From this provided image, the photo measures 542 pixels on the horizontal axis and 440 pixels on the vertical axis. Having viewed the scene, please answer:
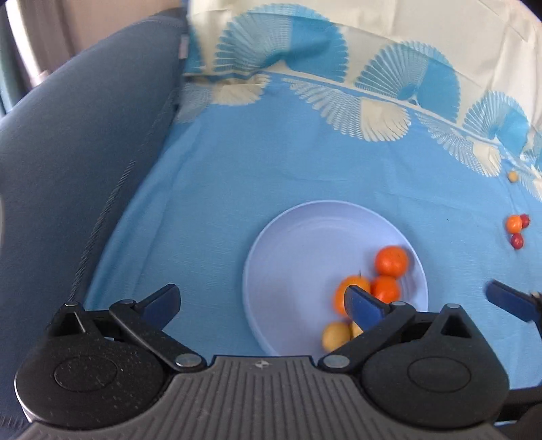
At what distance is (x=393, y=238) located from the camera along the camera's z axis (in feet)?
0.866

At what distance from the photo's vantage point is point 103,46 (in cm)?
25.5

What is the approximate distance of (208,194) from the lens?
11.78 inches

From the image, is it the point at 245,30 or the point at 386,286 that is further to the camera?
the point at 245,30

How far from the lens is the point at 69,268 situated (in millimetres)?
184

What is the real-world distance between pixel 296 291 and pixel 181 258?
12.4 centimetres

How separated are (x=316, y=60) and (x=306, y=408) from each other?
0.514m

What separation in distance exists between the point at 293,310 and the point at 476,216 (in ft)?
1.162

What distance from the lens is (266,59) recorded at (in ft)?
1.299

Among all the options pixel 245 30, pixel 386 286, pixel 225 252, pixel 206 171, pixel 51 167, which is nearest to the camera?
pixel 51 167

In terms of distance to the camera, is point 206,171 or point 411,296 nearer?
point 411,296

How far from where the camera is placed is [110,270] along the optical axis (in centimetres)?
23.3

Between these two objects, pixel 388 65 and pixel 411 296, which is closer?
pixel 411 296

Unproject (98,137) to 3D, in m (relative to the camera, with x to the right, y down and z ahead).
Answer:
(-0.179, -0.096, 0.216)

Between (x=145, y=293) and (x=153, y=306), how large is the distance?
0.154 m

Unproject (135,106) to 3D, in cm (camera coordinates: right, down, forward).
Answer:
(-17.0, -15.8, 27.3)

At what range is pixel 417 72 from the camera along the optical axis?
384 mm

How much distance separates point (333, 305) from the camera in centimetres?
23.4

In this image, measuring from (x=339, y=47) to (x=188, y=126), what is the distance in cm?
32.0

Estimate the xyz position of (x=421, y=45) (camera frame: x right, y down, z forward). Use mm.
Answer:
(318, -369, 337)

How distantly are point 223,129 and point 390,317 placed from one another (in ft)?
1.132

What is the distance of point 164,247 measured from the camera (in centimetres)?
26.0

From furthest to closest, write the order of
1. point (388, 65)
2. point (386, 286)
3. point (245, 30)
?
point (388, 65) > point (245, 30) > point (386, 286)
